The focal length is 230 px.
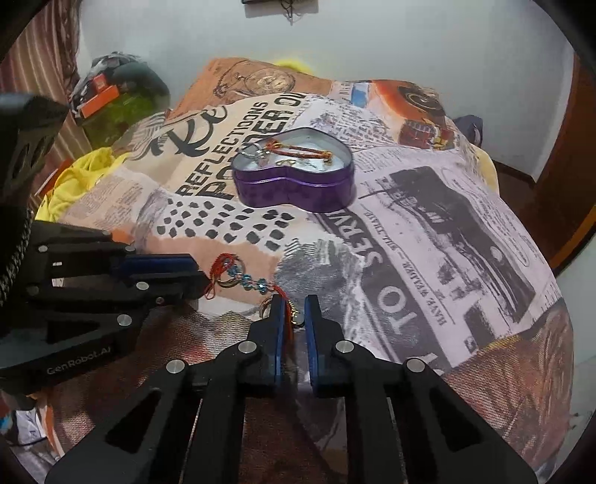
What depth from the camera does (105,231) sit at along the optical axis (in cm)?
12.2

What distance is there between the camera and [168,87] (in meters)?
1.202

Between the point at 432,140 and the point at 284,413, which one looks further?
the point at 432,140

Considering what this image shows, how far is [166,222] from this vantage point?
0.595 feet

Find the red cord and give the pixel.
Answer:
(289,317)

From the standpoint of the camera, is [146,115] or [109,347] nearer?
[109,347]

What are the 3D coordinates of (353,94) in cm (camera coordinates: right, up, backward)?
(18.3, 43.6, -53.7)

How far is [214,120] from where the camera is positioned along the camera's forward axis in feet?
0.979

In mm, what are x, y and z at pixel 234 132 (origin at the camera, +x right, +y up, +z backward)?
(-74, 151, -274)

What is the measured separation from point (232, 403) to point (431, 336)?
0.324ft

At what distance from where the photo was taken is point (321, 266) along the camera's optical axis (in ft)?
0.442

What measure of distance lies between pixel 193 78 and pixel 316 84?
3.811ft

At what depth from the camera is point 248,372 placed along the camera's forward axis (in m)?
0.067

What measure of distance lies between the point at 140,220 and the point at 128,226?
0.045 feet

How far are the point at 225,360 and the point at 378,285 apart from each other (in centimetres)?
9.0

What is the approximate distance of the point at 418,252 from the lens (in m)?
0.131

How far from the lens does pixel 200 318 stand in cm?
12.3

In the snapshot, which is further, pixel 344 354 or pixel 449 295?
pixel 449 295
